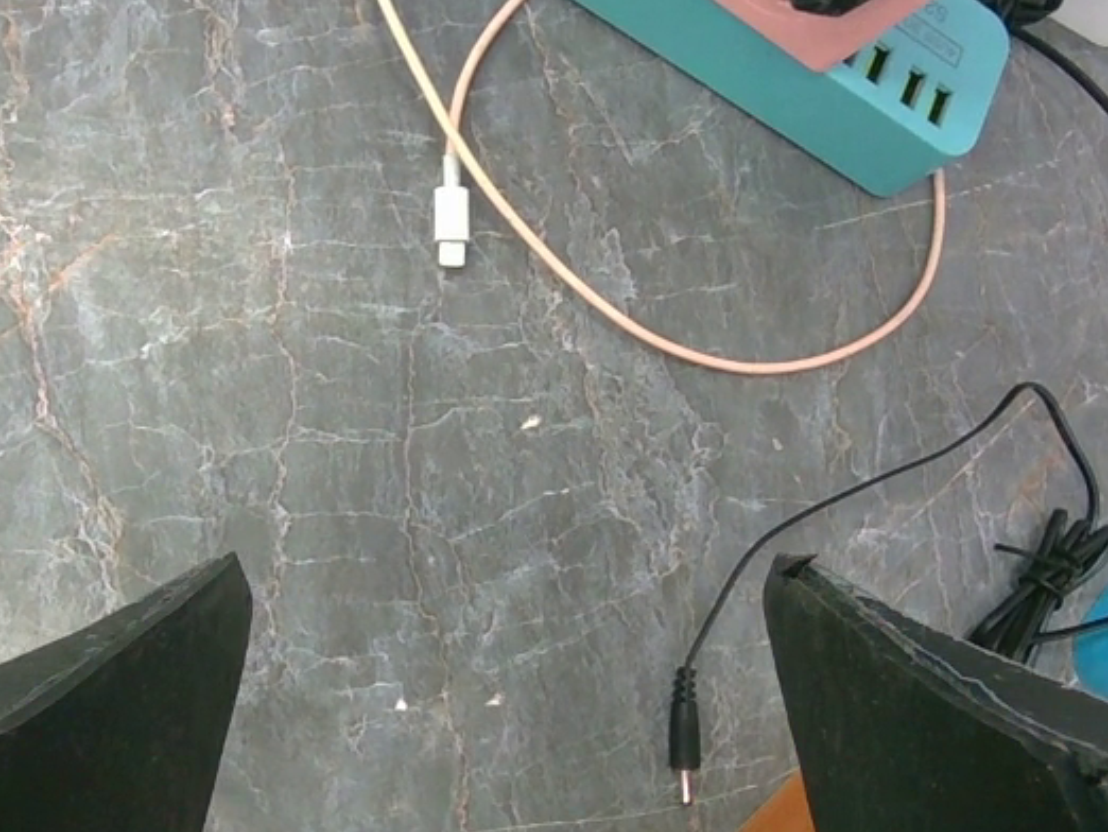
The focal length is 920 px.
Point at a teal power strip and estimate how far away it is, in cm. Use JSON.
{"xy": [884, 115], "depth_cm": 25.0}
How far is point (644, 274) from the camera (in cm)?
25.9
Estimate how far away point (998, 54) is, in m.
0.259
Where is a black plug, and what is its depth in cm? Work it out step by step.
Location: (684, 712)
Edge pixels: (684, 667), (684, 805)
Span in the image = 805 - 667 = 138 px
Real span ≈ 3.7 cm
Depth = focal length · real span / span in the image = 920 · 3.7 / 138 = 24.7 cm
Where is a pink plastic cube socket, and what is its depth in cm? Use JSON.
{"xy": [784, 26], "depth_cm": 23.1}
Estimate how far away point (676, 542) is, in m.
0.254
